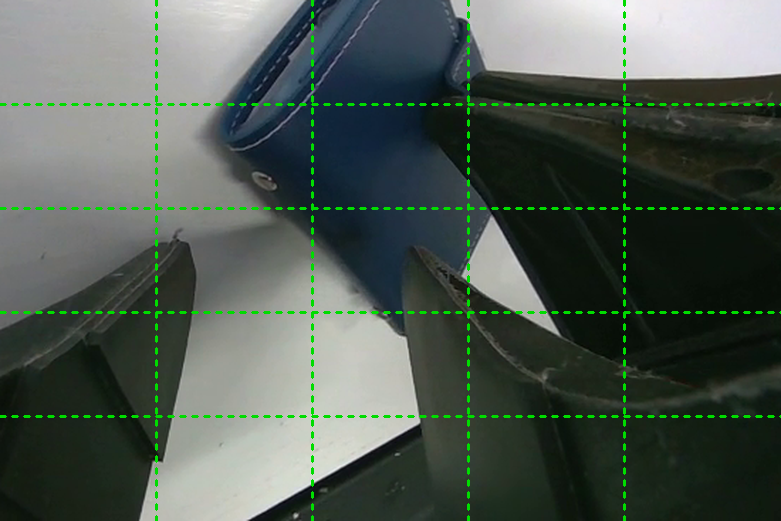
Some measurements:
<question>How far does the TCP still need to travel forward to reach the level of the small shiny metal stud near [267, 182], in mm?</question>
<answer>The small shiny metal stud near [267, 182] is 16 mm ahead.</answer>
